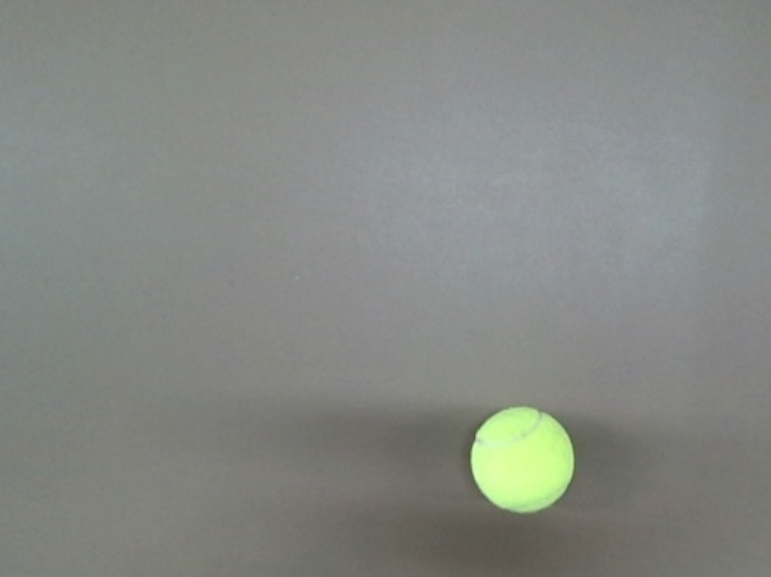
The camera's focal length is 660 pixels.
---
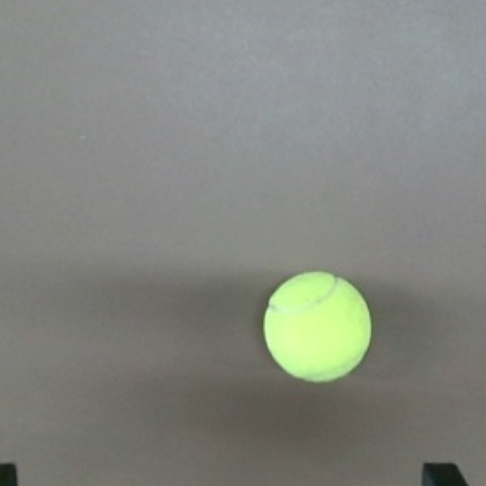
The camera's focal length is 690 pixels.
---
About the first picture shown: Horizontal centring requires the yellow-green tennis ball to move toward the left.
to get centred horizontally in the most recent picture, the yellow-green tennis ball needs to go left.
